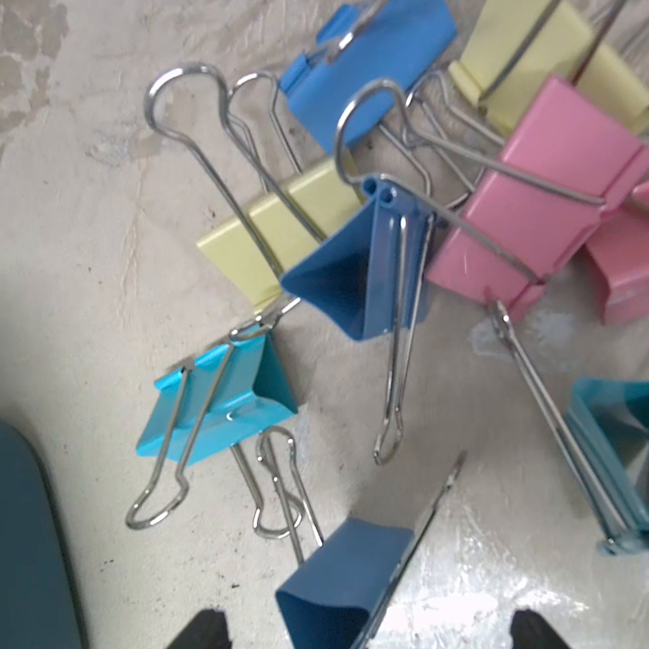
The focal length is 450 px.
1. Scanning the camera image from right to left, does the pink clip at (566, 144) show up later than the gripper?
no
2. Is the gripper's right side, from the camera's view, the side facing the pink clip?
yes
